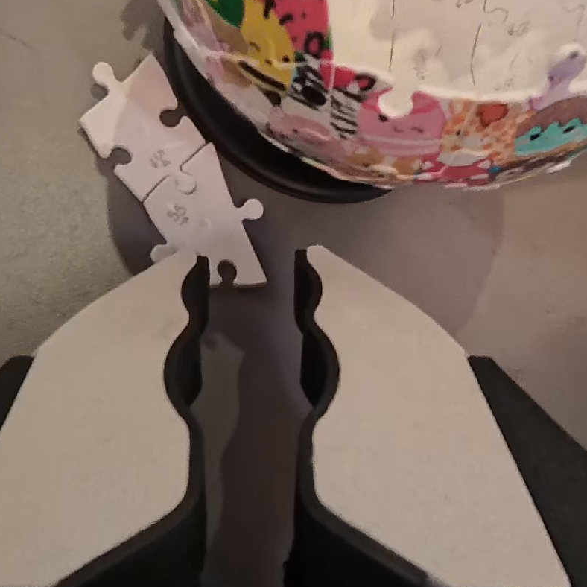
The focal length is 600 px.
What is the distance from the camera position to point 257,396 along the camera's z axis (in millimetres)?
153

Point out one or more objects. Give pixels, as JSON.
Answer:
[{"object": "black ring stand", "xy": [240, 158]}]

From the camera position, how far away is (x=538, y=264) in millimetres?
204

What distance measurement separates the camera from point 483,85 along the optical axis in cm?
16.1

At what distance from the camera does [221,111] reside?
0.544ft

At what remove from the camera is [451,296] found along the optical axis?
186 millimetres

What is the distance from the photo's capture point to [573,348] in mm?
200

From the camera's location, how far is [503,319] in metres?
0.192

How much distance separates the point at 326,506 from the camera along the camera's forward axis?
0.232ft
